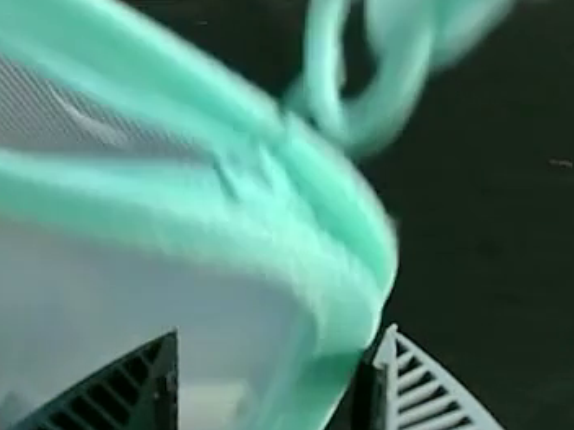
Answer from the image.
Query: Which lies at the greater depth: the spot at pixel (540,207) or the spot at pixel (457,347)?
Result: the spot at pixel (540,207)
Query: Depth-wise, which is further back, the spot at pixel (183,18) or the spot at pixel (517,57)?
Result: the spot at pixel (517,57)
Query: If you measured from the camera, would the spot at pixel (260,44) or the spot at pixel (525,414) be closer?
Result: the spot at pixel (525,414)
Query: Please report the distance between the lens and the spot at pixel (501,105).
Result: around 455 millimeters
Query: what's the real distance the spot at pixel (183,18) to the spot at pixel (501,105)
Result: around 194 millimeters
